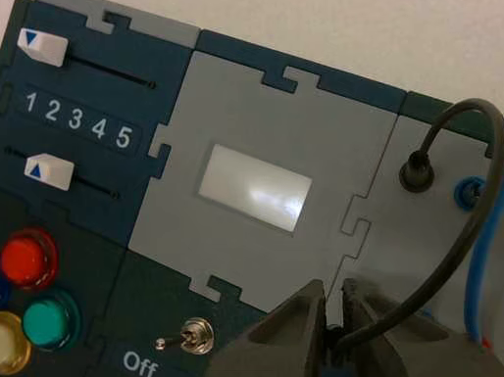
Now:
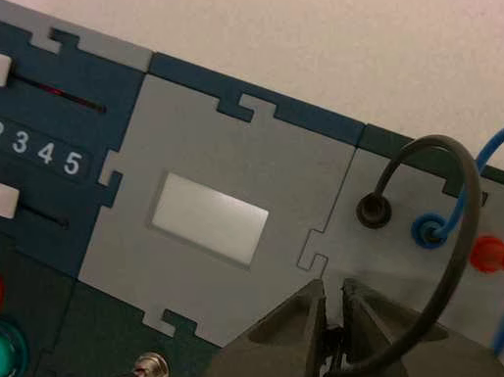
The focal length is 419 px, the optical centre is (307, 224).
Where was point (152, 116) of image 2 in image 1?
[199, 90]
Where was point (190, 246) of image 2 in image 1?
[236, 214]
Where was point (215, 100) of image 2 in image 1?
[260, 73]
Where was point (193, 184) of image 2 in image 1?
[239, 154]
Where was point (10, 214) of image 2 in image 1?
[66, 187]
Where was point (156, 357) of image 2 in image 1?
[202, 322]
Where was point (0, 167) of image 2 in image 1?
[57, 143]
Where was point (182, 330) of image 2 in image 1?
[228, 296]
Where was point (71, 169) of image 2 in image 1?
[122, 143]
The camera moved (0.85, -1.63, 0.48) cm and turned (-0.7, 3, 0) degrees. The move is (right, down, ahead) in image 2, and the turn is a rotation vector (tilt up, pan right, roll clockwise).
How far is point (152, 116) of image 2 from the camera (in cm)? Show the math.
In image 1: (199, 90)
Lens distortion: small
With the camera's turn undone = (199, 90) rotated by (0.7, -3, 0) degrees = (175, 82)
Disparity in y = 82 - 116 = -34 px
Pixels from centre = 82 - 224 = -142 px
Depth = (focal length * move down - pixels from centre * move ahead) / disparity = (419 * (-1.63) - (-142) * 0.48) / (-34) = (-682.97 - (-68.16)) / (-34) = -614.81 / (-34) = 18.1 cm
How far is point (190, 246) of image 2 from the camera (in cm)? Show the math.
In image 1: (236, 214)
Lens distortion: small
With the camera's turn undone = (236, 214) rotated by (0.7, -3, 0) degrees = (213, 209)
Disparity in y = 209 - 246 = -37 px
Pixels from centre = 209 - 224 = -15 px
Depth = (focal length * move down - pixels from centre * move ahead) / disparity = (419 * (-1.63) - (-15) * 0.48) / (-37) = (-682.97 - (-7.2)) / (-37) = -675.77 / (-37) = 18.3 cm
